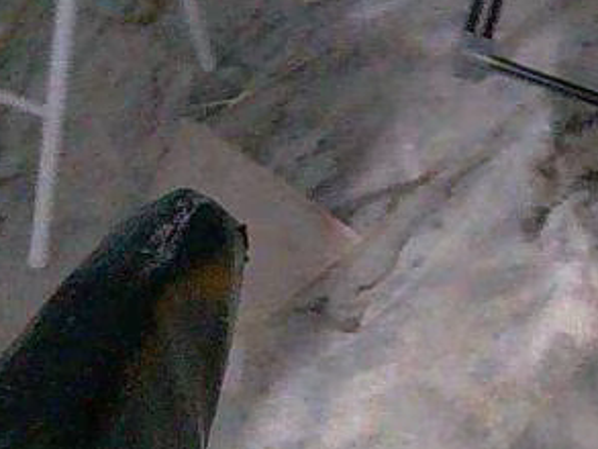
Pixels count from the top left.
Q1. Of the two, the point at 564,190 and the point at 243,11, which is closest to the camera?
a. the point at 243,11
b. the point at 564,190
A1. b

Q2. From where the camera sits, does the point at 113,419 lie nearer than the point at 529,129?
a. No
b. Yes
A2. b

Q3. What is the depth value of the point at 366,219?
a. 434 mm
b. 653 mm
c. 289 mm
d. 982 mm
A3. d

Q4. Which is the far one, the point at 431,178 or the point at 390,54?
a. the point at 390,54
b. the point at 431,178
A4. a

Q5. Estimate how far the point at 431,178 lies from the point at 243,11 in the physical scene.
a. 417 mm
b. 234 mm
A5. a

